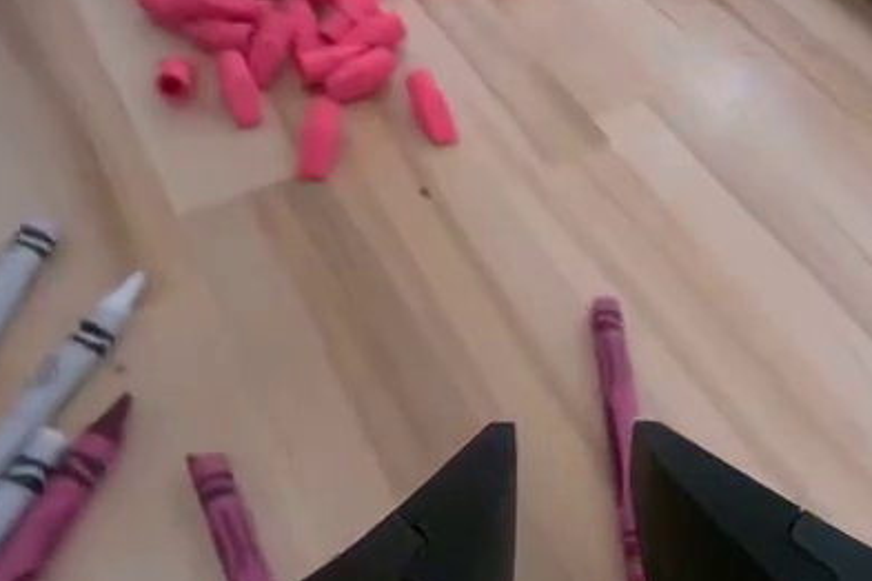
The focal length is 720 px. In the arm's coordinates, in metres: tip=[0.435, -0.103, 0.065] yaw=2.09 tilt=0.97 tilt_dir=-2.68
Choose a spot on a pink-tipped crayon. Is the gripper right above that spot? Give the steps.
Pink-tipped crayon: pixel (21, 559)
Where the gripper would land: (534, 576)
Gap right in the picture ≈ -0.110 m
Gap up in the picture ≈ -0.001 m
Picture right, in the arm's axes = (cos(yaw), sin(yaw)) = (cos(2.09), sin(2.09)) = (-0.496, 0.868)
Picture up, in the arm's axes = (-sin(yaw), cos(yaw)) = (-0.868, -0.496)
Move = gap right · picture right + gap up · picture up = -0.110 · (-0.496, 0.868) + (-0.001) · (-0.868, -0.496) = (0.055, -0.095) m
Goal = tip + move = (0.435, -0.103) + (0.055, -0.095) = (0.490, -0.198) m
Distance to move = √(0.055² + (-0.095)²) = 0.110 m
Lined up (within 0.02 m)? 0.110 ≥ 0.02, so no
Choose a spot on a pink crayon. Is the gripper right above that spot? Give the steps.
Pink crayon: pixel (609, 322)
Where the gripper would land: (534, 576)
Gap right in the picture ≈ 0.021 m
Gap up in the picture ≈ 0.069 m
Picture right, in the arm's axes = (cos(yaw), sin(yaw)) = (cos(2.09), sin(2.09)) = (-0.496, 0.868)
Picture up, in the arm's axes = (-sin(yaw), cos(yaw)) = (-0.868, -0.496)
Move = gap right · picture right + gap up · picture up = 0.021 · (-0.496, 0.868) + 0.069 · (-0.868, -0.496) = (-0.070, -0.016) m
Goal = tip + move = (0.435, -0.103) + (-0.070, -0.016) = (0.365, -0.119) m
Distance to move = √((-0.070)² + (-0.016)²) = 0.072 m
Lined up (within 0.02 m)? 0.072 ≥ 0.02, so no
